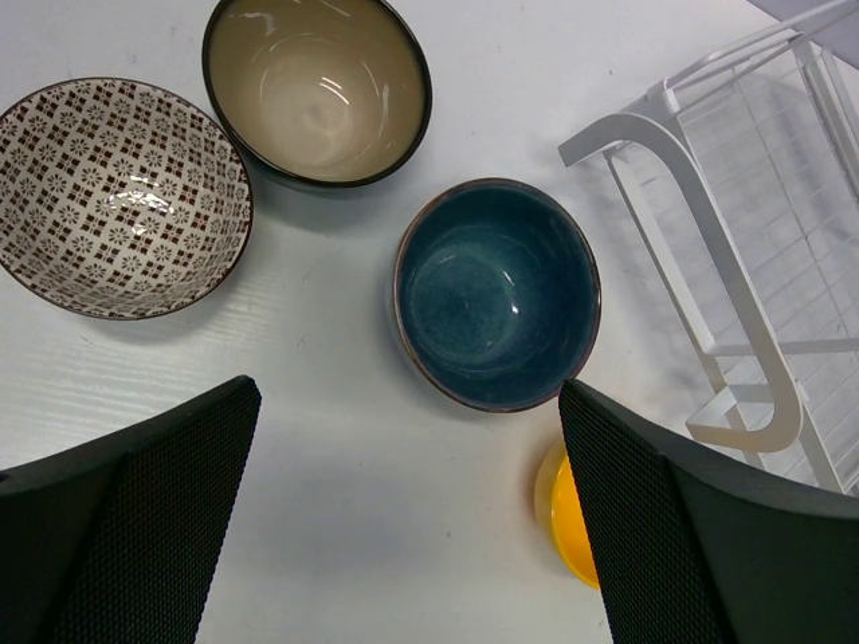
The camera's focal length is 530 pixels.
Question: fingertips to the brown-patterned bowl @ (118, 199), forward component along the approach axis only? (in m)
Answer: 0.153 metres

Question: fingertips to the cream-inside bowl @ (317, 87), forward component along the approach axis only? (in m)
Answer: 0.245 metres

Question: fingertips to the dark blue bowl @ (497, 295), forward component along the approach axis only? (in m)
Answer: 0.174 metres

Question: What lateral offset separates the dark blue bowl @ (497, 295) from the gripper's fingertips? (in m)
Answer: 0.053 metres right

Question: how far left or right do the fingers have to go to be in line with the cream-inside bowl @ (317, 87)
(in m)
Answer: 0.067 metres left

Question: Can you see if the brown-patterned bowl @ (118, 199) is left of the fingertips? Answer yes or no.
Answer: Yes

